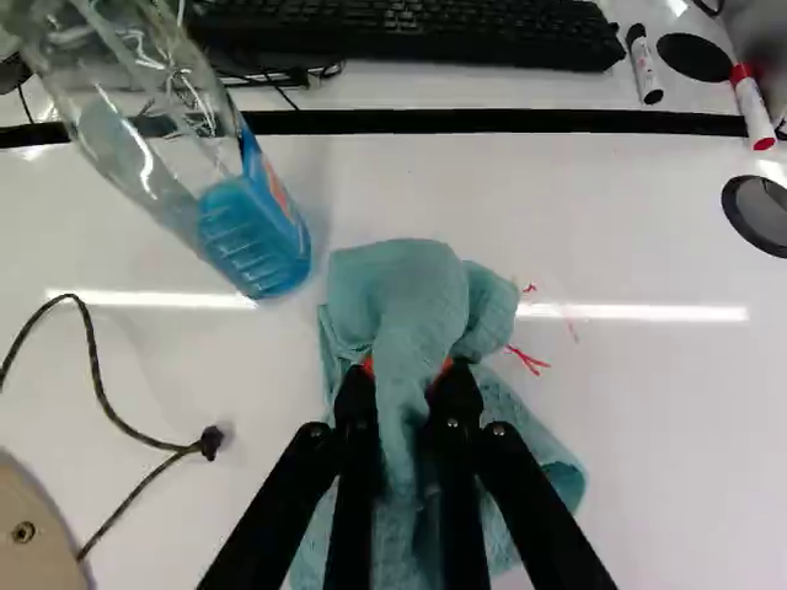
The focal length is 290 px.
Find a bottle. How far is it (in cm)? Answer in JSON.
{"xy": [140, 101], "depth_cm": 10.5}
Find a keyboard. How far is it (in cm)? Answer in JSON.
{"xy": [523, 33], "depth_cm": 29.3}
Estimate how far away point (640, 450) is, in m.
0.191
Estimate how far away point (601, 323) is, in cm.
22.2
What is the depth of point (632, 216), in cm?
25.5
